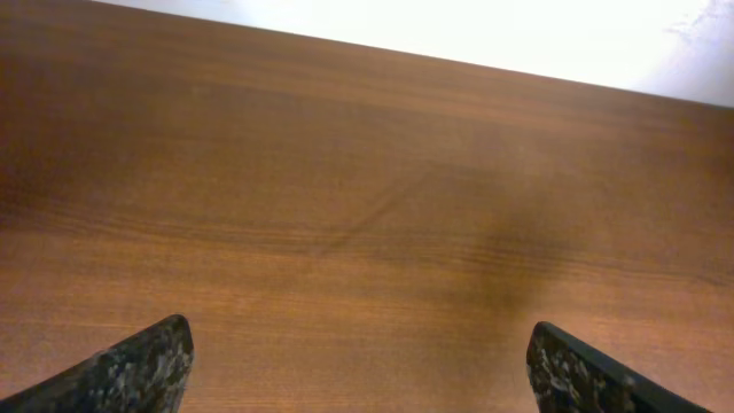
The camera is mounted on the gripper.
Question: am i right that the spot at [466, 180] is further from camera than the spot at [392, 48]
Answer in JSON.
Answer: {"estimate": false}

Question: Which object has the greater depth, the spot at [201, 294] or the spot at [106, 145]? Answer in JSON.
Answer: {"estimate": "spot at [106, 145]"}

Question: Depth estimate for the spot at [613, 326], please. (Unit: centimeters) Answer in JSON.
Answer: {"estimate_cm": 50.2}

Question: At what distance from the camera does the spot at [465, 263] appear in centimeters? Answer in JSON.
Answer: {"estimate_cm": 50.9}

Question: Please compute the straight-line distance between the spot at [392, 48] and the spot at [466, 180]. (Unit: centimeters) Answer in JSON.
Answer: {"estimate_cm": 30.4}

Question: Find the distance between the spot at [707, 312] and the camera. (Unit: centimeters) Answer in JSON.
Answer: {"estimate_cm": 54.2}

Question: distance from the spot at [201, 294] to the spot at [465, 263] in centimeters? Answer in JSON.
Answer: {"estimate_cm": 33.6}

